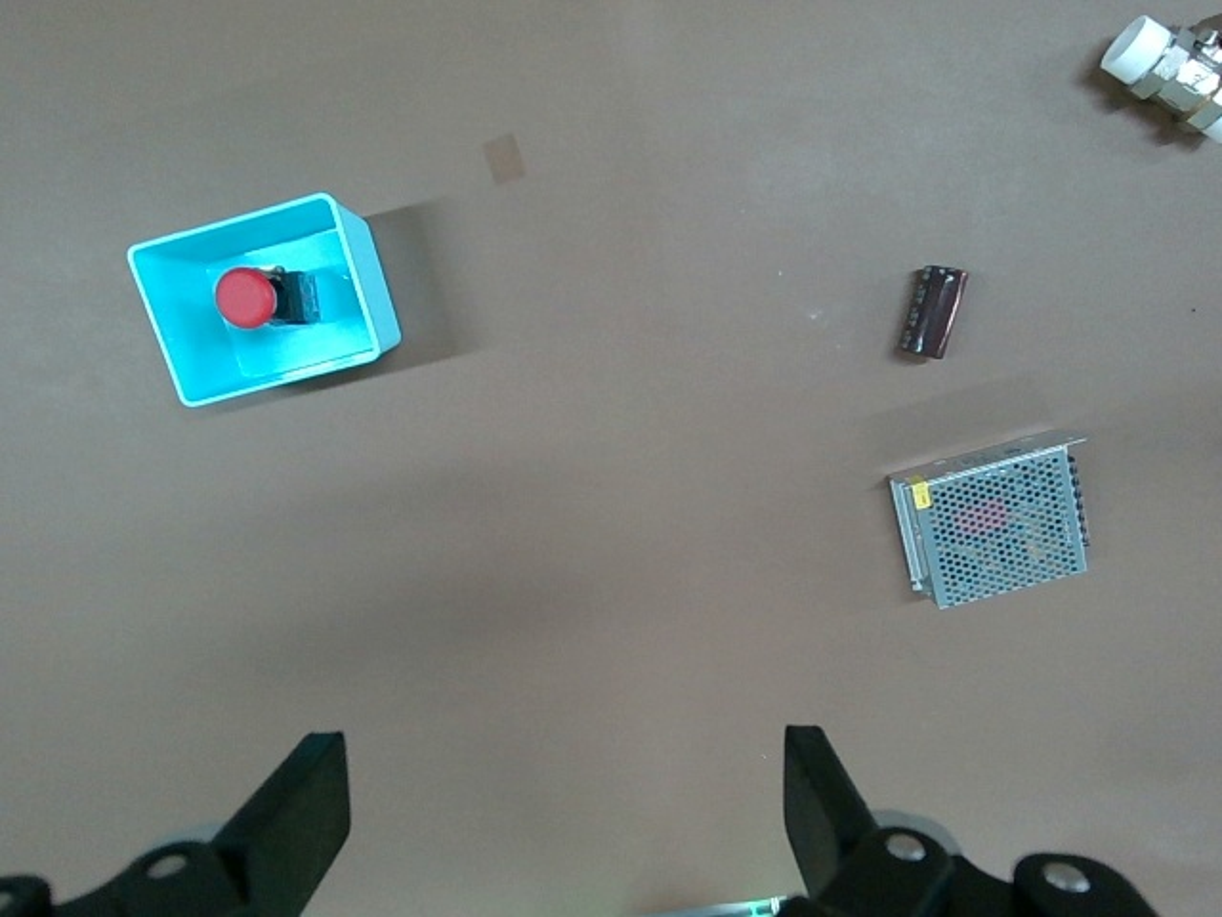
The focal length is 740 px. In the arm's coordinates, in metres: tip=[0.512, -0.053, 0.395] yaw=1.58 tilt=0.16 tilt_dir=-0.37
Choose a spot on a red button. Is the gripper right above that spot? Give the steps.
Red button: pixel (243, 291)
Spot straight below the gripper: (634, 424)
Offset right in the picture ≈ -0.245 m
Offset up in the picture ≈ 0.102 m
Picture right, in the arm's axes = (cos(yaw), sin(yaw)) = (cos(1.58), sin(1.58)) = (-0.009, 1.000)
Picture up, in the arm's axes = (-sin(yaw), cos(yaw)) = (-1.000, -0.009)
Move = offset right × picture right + offset up × picture up = -0.245 × (-0.009, 1.000) + 0.102 × (-1.000, -0.009) = (-0.100, -0.246) m
New position = tip + move = (0.512, -0.053) + (-0.100, -0.246) = (0.412, -0.299) m
Length of the move = √((-0.100)² + (-0.246)²) = 0.266 m
Lined up (within 0.02 m)? 0.266 ≥ 0.02, so no
